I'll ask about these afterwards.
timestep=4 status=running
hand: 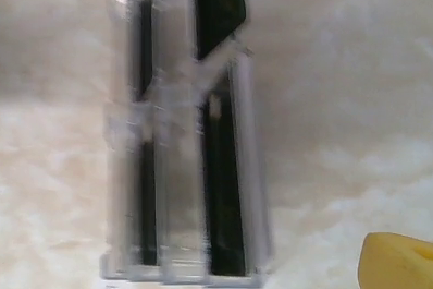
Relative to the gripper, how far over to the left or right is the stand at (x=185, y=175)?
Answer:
right 1.1 cm
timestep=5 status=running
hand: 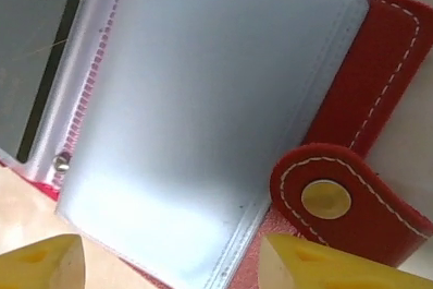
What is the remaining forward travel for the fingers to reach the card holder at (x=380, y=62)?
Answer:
1.8 cm
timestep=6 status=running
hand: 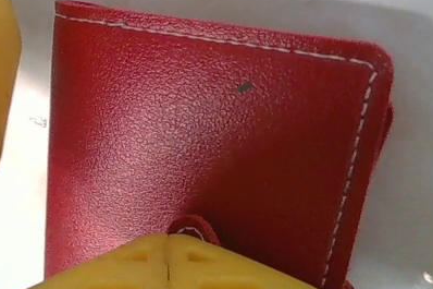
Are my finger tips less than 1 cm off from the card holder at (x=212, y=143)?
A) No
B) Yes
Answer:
A
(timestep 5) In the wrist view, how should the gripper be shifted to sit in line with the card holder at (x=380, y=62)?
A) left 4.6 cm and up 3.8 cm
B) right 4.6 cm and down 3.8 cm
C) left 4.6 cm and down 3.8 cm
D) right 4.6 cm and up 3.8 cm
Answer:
D
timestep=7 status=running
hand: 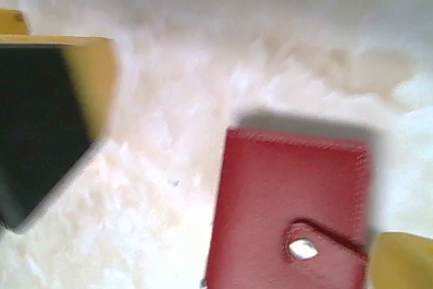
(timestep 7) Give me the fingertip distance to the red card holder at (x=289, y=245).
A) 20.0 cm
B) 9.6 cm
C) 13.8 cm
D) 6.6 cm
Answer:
C
